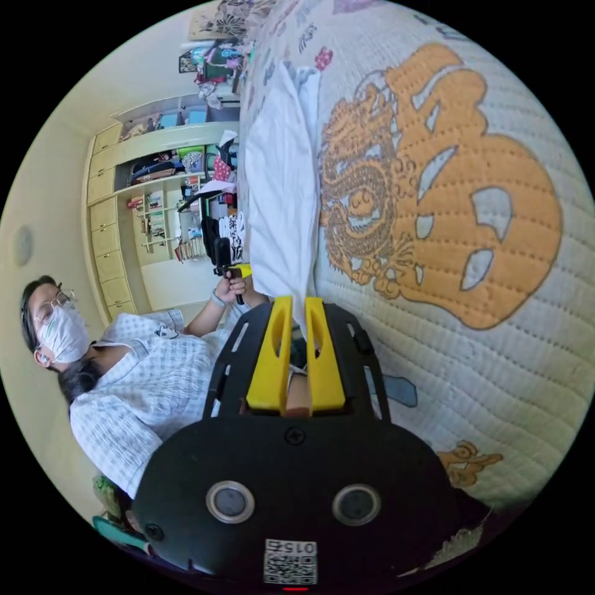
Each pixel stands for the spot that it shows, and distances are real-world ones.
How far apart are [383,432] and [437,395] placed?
0.161 feet

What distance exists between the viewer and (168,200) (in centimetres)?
194.4

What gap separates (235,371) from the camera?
0.07m

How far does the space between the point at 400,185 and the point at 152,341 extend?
44.7cm

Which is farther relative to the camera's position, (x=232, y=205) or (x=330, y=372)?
(x=232, y=205)

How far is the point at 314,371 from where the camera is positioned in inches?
2.76

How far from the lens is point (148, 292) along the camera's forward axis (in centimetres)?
233.0

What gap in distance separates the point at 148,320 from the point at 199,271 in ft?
8.60

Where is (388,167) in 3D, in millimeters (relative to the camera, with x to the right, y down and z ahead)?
(51, -76, 73)

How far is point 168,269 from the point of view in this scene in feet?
7.68

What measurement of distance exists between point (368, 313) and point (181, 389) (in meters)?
0.32

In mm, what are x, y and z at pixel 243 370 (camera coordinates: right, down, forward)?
(-24, 30, 69)

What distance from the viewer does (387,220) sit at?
0.288 ft

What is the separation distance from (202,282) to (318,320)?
305.9cm

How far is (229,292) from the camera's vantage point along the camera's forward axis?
523mm

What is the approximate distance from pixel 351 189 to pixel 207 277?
3016 millimetres

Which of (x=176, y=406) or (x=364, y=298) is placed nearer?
(x=364, y=298)

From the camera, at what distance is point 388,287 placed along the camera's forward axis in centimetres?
9.5

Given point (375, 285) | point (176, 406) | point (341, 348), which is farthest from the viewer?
point (176, 406)

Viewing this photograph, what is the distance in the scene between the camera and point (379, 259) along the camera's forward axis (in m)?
0.10

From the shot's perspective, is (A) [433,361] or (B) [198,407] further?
(B) [198,407]

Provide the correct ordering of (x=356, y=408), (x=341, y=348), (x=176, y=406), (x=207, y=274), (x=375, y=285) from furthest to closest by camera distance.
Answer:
(x=207, y=274)
(x=176, y=406)
(x=375, y=285)
(x=341, y=348)
(x=356, y=408)

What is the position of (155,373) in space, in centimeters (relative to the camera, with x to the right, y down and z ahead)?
(-26.6, 13.3, 24.3)
